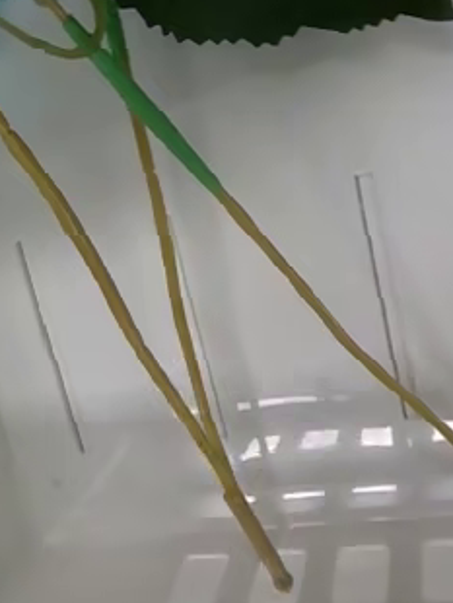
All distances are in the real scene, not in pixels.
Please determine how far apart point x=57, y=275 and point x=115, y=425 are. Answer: It's about 0.053 meters.
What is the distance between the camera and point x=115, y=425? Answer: Somewhere near 0.253 meters.
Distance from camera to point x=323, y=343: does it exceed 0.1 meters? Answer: Yes.
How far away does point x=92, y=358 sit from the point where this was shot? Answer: Approximately 0.247 meters.
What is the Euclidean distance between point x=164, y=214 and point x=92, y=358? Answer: Best guess: 0.055 meters.
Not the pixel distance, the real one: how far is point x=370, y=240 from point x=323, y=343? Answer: That's roughly 0.034 meters.
